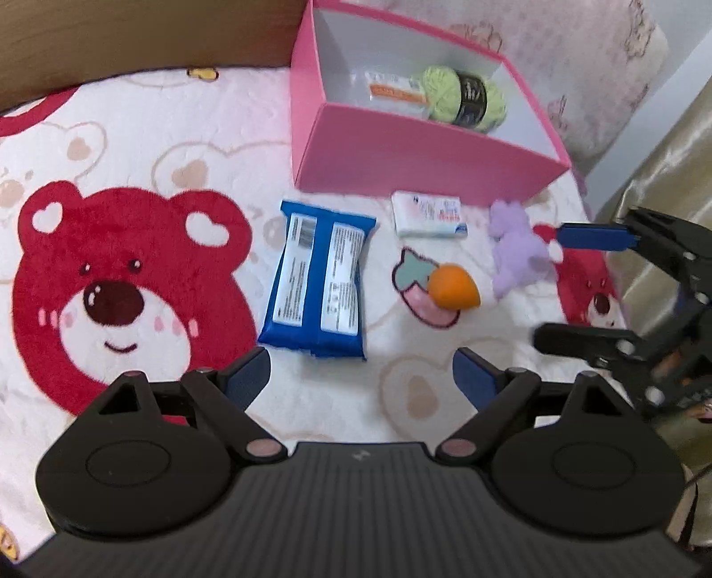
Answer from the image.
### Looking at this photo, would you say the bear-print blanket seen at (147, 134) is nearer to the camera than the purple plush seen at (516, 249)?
yes

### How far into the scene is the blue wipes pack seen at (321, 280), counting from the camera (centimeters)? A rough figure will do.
Depth: 26 centimeters.

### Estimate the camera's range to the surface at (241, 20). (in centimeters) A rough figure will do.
Approximately 26 centimeters.

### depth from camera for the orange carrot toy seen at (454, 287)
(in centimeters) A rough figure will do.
Depth: 29 centimeters.

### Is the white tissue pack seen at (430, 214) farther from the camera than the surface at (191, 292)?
yes

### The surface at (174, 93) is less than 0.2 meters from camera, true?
no

